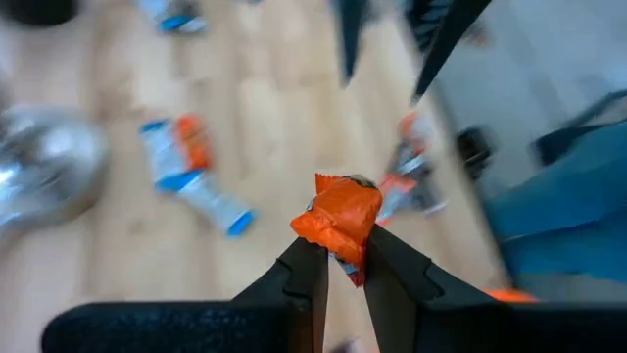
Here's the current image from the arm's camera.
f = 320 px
the shiny red wrapper seen at x=338, y=223 depth: 3.7 inches
the point at x=429, y=75 observed depth: 6.9 inches
the point at x=508, y=163/the point at x=207, y=69 farther from lens: The point at x=508, y=163
distance from the shiny red wrapper seen at x=338, y=223 to the point at x=429, y=75: 4.9 inches
the point at x=492, y=263 z-depth: 17.1 inches
the point at x=244, y=186 depth: 15.2 inches
the point at x=120, y=80 range from camera: 15.8 inches
